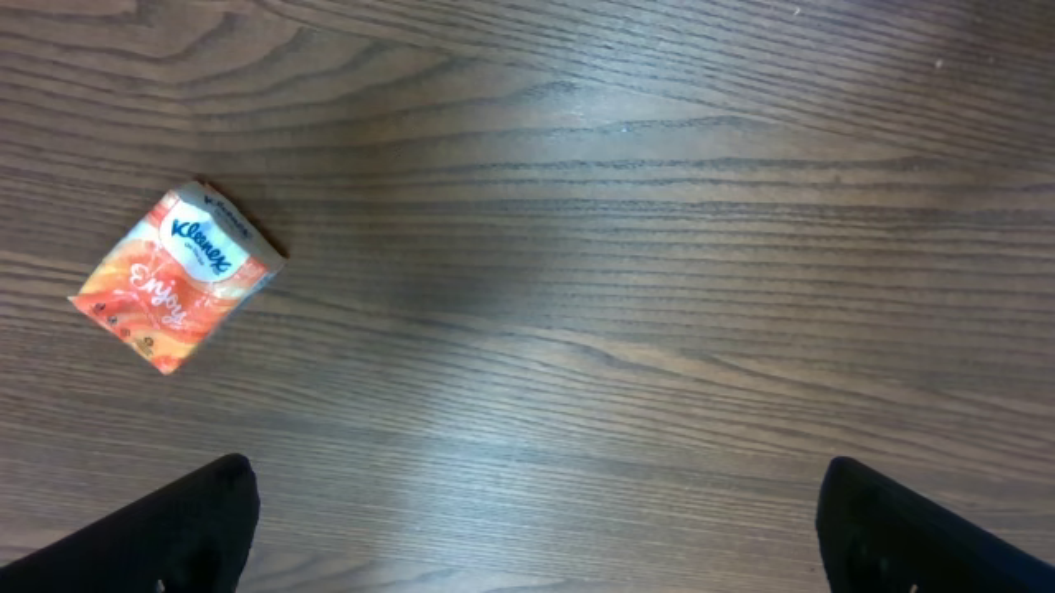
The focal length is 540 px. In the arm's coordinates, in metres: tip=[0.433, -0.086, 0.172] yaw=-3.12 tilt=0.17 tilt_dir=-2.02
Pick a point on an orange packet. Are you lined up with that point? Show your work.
Orange packet: pixel (192, 261)
Spot straight below the gripper: (500, 259)
Gap right in the image: about -0.134 m
Gap up in the image: about 0.007 m
Image right, in the arm's axes = (cos(yaw), sin(yaw)) = (cos(-3.12), sin(-3.12)) = (-1.000, -0.022)
Image up, in the arm's axes = (-sin(yaw), cos(yaw)) = (0.022, -1.000)
Move = gap right * image right + gap up * image up = -0.134 * (-1.000, -0.022) + 0.007 * (0.022, -1.000) = (0.134, -0.004) m
New position = tip + move = (0.433, -0.086) + (0.134, -0.004) = (0.567, -0.090) m
Length of the move = sqrt(0.134^2 + (-0.004)^2) = 0.134 m
Lined up (within 0.02 m)? 0.134 >= 0.02, so no
